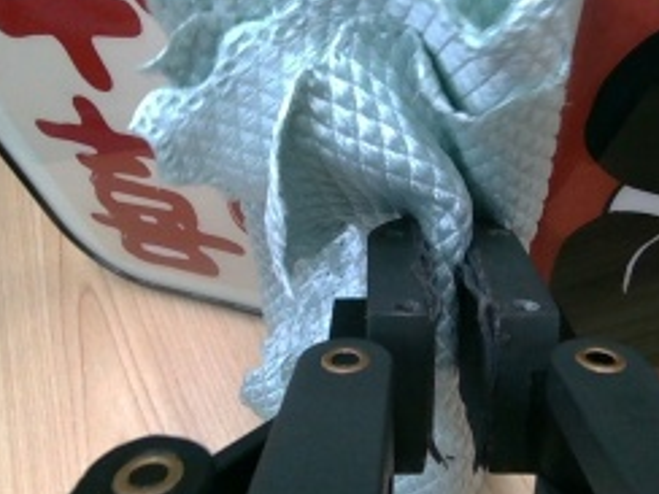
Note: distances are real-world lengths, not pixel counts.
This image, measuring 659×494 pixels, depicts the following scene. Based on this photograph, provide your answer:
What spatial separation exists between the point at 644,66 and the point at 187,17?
0.064 metres

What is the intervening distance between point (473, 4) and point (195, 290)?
0.428ft

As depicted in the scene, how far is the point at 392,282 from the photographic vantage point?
3.16 inches

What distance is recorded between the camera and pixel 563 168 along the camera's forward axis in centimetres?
8.6

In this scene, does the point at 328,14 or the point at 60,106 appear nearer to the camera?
the point at 328,14

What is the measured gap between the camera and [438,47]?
7.8 centimetres

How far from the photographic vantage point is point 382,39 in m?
0.083

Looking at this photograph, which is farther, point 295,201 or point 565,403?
point 295,201

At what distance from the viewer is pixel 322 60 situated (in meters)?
0.084

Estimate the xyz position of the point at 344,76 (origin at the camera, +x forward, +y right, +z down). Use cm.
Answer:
(8.4, 0.2, -2.4)

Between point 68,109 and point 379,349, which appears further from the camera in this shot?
point 68,109

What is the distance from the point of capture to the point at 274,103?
0.089m

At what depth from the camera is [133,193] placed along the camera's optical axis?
0.511 feet

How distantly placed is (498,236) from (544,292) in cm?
1.7

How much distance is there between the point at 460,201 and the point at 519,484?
8.4 cm

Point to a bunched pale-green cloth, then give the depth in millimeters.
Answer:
(357, 90), 84 millimeters

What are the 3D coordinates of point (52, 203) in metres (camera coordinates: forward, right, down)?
(0.180, -0.080, -0.013)

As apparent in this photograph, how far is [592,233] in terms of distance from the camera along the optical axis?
96 mm
